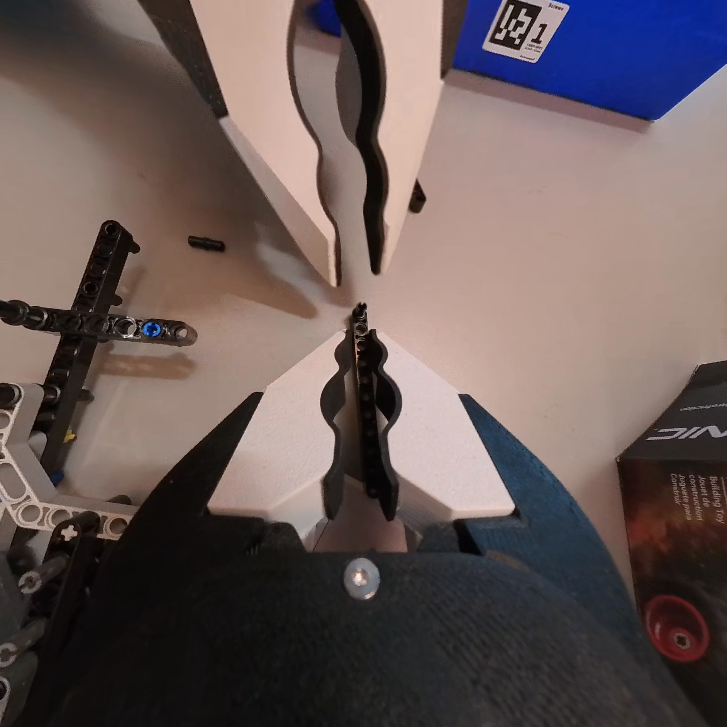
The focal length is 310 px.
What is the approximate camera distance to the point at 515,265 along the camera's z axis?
18.5cm

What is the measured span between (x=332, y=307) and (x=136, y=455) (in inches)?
4.19

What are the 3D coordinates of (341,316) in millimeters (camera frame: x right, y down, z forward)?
(-11, -24, 158)

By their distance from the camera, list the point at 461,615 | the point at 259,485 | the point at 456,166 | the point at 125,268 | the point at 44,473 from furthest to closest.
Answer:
the point at 456,166, the point at 125,268, the point at 44,473, the point at 259,485, the point at 461,615

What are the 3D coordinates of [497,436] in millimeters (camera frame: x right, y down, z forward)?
(34, 19, 81)

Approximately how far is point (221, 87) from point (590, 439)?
0.680 feet

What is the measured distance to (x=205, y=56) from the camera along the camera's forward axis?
74 millimetres

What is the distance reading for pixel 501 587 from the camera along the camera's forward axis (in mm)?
49

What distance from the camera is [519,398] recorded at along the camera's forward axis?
0.163 metres

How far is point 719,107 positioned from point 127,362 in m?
0.478

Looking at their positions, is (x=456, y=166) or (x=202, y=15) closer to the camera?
(x=202, y=15)

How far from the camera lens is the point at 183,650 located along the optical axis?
0.139ft

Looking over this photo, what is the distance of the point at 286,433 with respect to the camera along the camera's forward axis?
8.0 cm

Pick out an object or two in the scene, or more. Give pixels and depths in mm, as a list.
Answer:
- black beam (365, 412): 140 mm

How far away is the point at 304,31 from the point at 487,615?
0.311m

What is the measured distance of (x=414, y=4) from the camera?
0.273ft

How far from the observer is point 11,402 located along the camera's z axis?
9.1 cm

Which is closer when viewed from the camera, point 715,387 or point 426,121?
point 426,121
